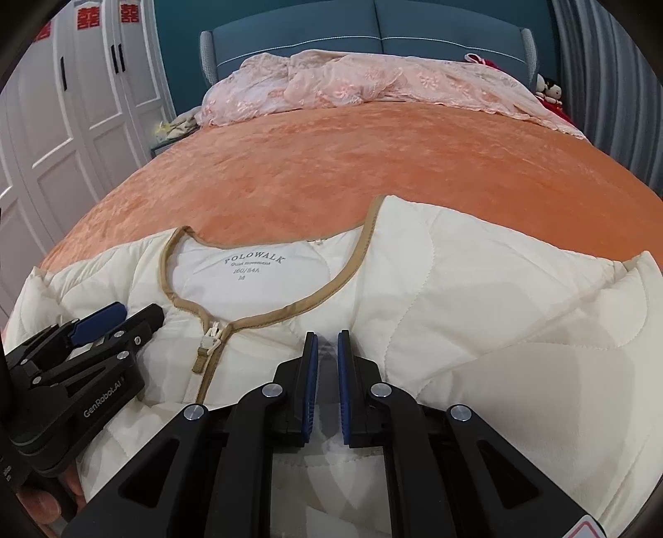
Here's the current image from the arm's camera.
<question>Depth to point (196, 99), please. I need it in centimetres. No need to be exact. Reply in plain English.</question>
<answer>From where the picture was taken, point (196, 99) is about 122 cm away.</answer>
<question>Which of these two is further from the camera: point (216, 126), point (362, 344)? Reply in plain English.</question>
<answer>In terms of distance to the camera, between point (216, 126) and point (362, 344) the larger belongs to point (216, 126).</answer>
<question>Check: point (304, 433) nearer than 14 cm to camera?</question>
<answer>Yes</answer>
<question>Determine the distance from point (304, 433) to point (509, 347). I need it in centimetres. No need to be exact. Reply in plain English.</question>
<answer>The vector from point (304, 433) to point (509, 347) has a length of 8 cm.</answer>
<question>distance from camera to point (190, 150)? I need it in centimetres. No need to be exact. Reply in plain English.</question>
<answer>The range from the camera to point (190, 150) is 56 cm.</answer>
<question>Work out how far point (509, 347) is from the camera's viewpoint. I need it in centimetres. No need to be exact. Reply in plain English.</question>
<answer>The estimated depth of point (509, 347) from the camera is 8 cm.</answer>
